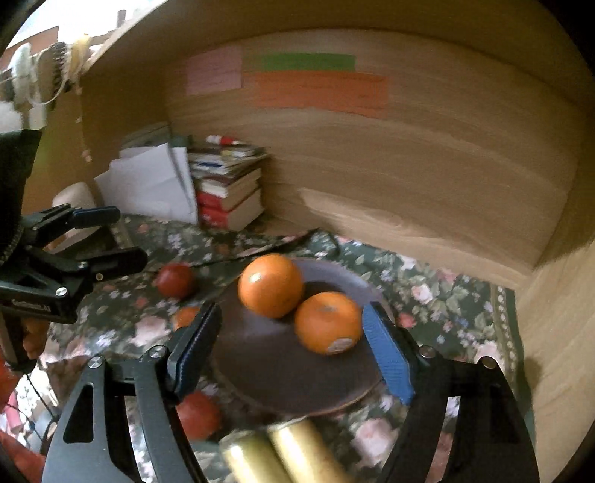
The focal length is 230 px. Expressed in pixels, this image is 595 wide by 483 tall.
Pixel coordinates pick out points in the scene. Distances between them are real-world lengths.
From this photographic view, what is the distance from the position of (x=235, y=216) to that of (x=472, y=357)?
0.402m

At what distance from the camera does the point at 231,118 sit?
0.369 meters

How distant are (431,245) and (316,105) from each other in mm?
276

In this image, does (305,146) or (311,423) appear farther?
(305,146)

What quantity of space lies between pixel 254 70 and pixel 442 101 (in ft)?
0.939

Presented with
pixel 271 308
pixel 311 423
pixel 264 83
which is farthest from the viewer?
pixel 264 83

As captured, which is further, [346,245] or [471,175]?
[346,245]

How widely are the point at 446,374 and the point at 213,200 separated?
0.362m

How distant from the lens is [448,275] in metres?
0.303

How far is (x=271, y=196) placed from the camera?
0.426 meters

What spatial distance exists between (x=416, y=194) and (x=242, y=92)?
12.81 inches

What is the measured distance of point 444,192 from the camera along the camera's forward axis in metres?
0.278

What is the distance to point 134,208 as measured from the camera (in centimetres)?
35.6

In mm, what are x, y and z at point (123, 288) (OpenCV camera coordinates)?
(-244, 65, 255)

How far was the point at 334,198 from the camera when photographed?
1.210 ft

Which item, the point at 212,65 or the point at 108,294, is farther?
the point at 212,65

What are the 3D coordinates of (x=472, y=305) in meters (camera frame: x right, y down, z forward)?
(0.265, 0.093, 0.267)

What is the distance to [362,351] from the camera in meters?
0.210

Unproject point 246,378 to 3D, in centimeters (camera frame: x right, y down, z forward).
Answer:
(-4.6, 12.5, 18.2)

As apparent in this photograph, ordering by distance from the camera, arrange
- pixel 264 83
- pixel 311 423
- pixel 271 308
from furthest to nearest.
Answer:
1. pixel 264 83
2. pixel 271 308
3. pixel 311 423

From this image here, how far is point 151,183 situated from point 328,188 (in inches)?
11.93

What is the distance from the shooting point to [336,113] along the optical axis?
0.293 m

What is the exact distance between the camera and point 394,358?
0.072 metres
